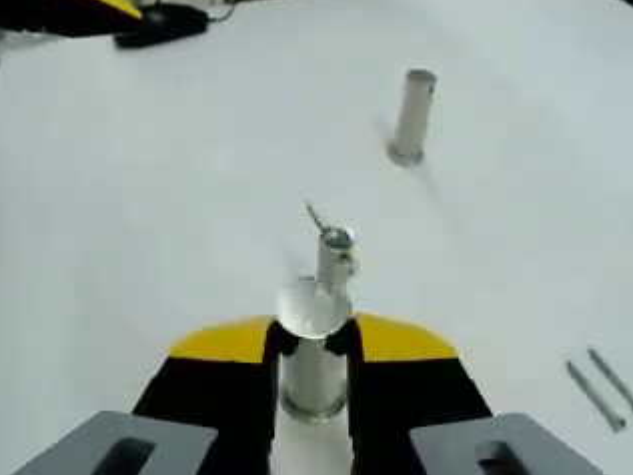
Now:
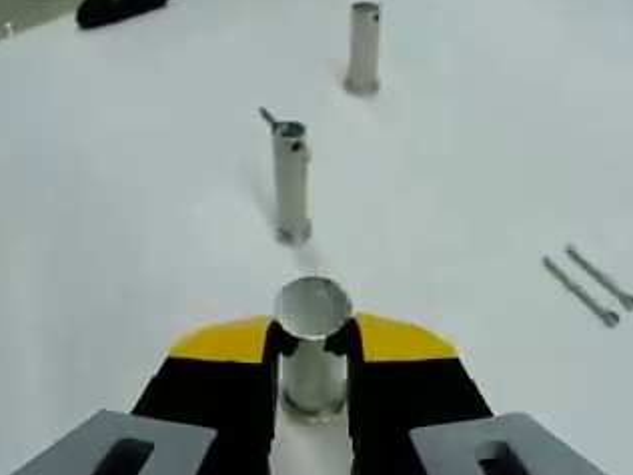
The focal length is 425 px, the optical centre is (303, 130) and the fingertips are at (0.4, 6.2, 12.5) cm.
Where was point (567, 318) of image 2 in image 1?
[582, 416]
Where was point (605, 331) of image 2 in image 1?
[613, 435]
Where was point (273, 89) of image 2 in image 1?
[314, 146]
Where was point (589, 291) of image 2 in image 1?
[605, 397]
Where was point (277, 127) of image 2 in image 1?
[324, 233]
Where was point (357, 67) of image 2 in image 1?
[404, 135]
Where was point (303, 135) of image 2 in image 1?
[350, 247]
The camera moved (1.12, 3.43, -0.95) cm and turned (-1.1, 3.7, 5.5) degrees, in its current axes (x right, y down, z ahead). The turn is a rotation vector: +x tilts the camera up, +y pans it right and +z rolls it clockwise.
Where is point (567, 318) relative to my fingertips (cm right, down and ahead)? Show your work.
In image 1: (582, 416)
Lens distortion: too large to triangulate
Depth: about 15.3 cm
Right of the camera: about 12.0 cm
Down from the camera: about 8.6 cm
From the fingertips = (right, down, depth) - fingertips = (12.0, 8.6, 15.3) - (0.4, 6.2, 12.5) = (11.6, 2.4, 2.8) cm
Is that point where the fingertips would close? no
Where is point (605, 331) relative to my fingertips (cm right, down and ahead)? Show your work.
In image 1: (613, 435)
Lens distortion: too large to triangulate
Depth: about 14.3 cm
Right of the camera: about 13.9 cm
Down from the camera: about 9.3 cm
From the fingertips = (right, down, depth) - fingertips = (13.9, 9.3, 14.3) - (0.4, 6.2, 12.5) = (13.5, 3.1, 1.8) cm
Is that point where the fingertips would close? no
